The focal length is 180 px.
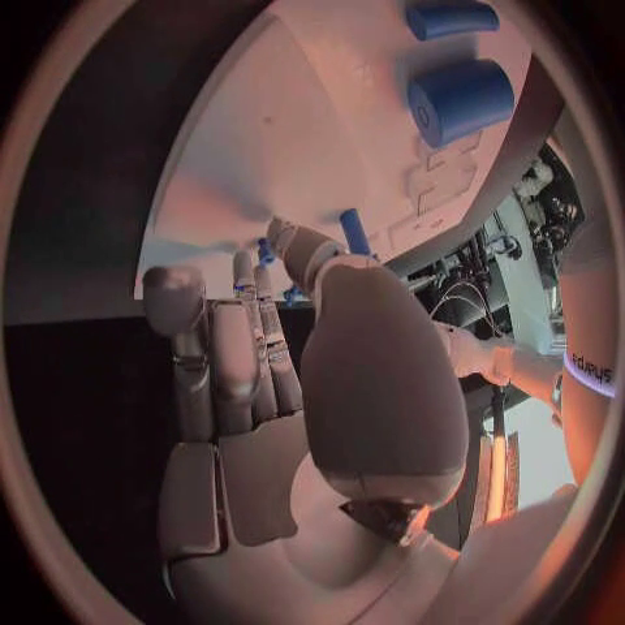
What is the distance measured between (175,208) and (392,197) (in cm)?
18.8

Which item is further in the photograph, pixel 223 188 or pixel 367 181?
pixel 367 181

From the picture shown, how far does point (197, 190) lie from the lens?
81 millimetres

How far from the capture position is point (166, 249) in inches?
4.15

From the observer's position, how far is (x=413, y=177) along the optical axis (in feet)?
0.409

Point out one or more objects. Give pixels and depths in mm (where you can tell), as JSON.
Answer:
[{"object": "thick blue cylinder", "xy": [458, 100]}, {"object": "small blue peg", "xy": [354, 231], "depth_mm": 131}]

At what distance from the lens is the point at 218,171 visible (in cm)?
7.8

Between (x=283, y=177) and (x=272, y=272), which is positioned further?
(x=272, y=272)

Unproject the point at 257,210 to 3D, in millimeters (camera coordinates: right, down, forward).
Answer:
(-38, -60, 118)

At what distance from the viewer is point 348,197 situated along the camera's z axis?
0.139 metres

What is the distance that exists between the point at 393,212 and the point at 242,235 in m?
0.167

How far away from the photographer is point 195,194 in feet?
0.272

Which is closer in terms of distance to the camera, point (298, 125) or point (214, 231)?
point (298, 125)

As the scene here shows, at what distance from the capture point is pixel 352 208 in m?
0.138

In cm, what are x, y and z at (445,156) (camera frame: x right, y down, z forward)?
(11.0, -9.9, 9.4)

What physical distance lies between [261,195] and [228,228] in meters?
0.035

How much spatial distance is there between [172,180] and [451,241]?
609mm

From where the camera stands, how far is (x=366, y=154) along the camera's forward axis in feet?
0.329
